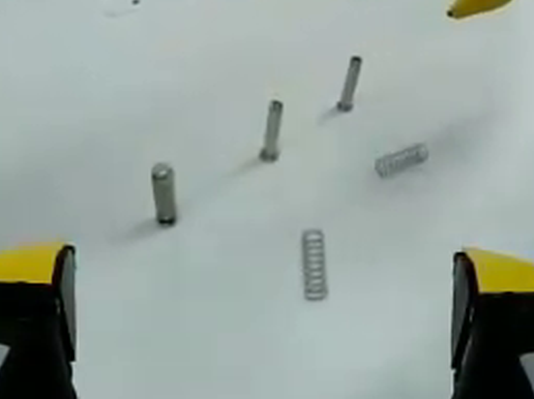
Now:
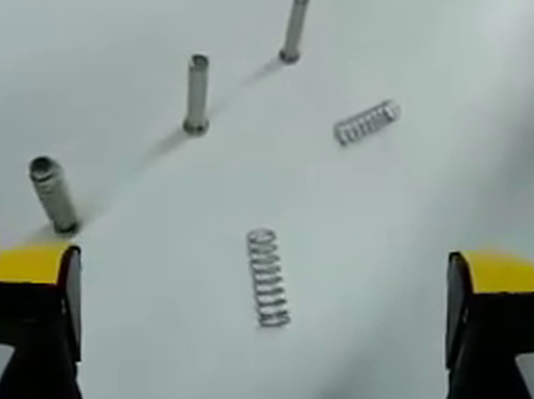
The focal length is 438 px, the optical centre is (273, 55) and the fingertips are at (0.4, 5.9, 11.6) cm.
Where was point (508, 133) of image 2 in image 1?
[520, 173]
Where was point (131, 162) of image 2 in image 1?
[215, 178]
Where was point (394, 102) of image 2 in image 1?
[425, 145]
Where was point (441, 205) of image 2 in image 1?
[457, 227]
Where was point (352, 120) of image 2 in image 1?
[390, 157]
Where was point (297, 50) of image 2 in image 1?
[351, 102]
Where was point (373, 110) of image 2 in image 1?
[408, 150]
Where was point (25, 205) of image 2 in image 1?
[132, 202]
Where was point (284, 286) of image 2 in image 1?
[327, 279]
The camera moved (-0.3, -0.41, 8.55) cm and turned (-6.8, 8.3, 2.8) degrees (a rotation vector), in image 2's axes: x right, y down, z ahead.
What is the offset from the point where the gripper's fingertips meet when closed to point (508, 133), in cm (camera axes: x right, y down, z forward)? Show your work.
In image 1: (520, 173)
Lens distortion: too large to triangulate
Depth ≈ 30.9 cm
Right of the camera ≈ 18.7 cm
Down from the camera ≈ 6.2 cm
From the fingertips = (right, down, depth) - fingertips = (18.7, 6.2, 30.9) - (0.4, 5.9, 11.6) = (18.3, 0.3, 19.3) cm
Would closing now pinch that exact spot? no
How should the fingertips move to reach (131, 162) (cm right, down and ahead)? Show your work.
In image 1: (215, 178)
Lens distortion: small
With the camera's turn undone = (215, 178) rotated by (6.8, -8.3, -2.8) degrees = (156, 130)
Parallax in y = 130 - 162 = -32 px
Pixels from centre = 130 - 55 = 75 px
Depth = (focal length * move down - pixels from centre * move ahead) / parallax = (438 * (-0.41) - 75 * 8.55) / (-32) = (-179.58 - 641.25) / (-32) = -820.83 / (-32) = 25.7 cm
Right of the camera ≈ -8.8 cm
Down from the camera ≈ 6.6 cm
From the fingertips = (right, down, depth) - fingertips = (-8.8, 6.6, 25.7) - (0.4, 5.9, 11.6) = (-9.2, 0.7, 14.1) cm
Would closing now pinch that exact spot? no
